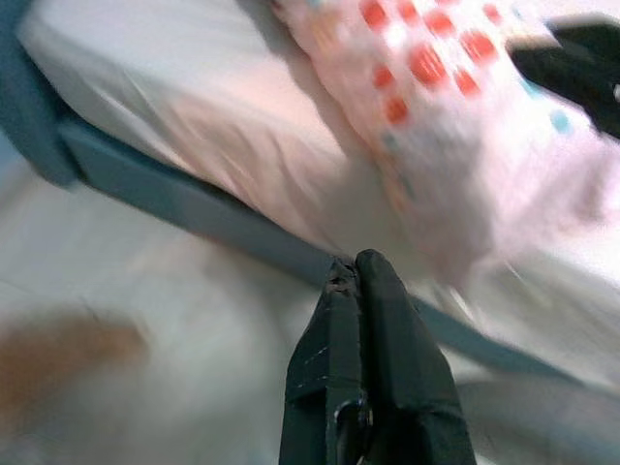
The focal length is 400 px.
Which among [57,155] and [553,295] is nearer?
[553,295]

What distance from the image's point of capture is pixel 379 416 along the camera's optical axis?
0.061 m

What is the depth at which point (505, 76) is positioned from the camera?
0.395 m

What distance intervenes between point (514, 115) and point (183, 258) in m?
0.687

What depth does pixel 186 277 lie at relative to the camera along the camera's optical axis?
0.834 metres

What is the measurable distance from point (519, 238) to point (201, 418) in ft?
2.145

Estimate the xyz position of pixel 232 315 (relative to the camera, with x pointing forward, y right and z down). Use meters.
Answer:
(0.824, -0.174, 0.172)

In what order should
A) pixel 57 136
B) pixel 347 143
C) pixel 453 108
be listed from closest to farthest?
pixel 453 108
pixel 347 143
pixel 57 136

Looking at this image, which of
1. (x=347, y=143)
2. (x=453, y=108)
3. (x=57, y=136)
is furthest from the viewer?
(x=57, y=136)

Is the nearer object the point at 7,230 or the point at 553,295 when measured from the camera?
the point at 553,295

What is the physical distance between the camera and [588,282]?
1.775ft

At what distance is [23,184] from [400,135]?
83.2cm

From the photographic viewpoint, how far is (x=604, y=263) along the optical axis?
0.537 m

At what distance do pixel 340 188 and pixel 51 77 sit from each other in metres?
0.433

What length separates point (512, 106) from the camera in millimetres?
388

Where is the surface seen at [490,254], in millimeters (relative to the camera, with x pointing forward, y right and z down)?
(383, 170, 21)

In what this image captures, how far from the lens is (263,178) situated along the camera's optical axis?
55.0cm

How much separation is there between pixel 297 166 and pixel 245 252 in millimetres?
369

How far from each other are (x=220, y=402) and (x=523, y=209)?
65.6cm

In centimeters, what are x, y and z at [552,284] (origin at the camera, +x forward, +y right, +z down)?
(55.7, 33.6, 7.3)

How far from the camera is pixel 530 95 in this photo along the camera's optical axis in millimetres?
395

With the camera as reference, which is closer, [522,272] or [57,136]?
[522,272]

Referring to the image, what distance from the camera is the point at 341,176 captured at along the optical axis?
51.3 cm
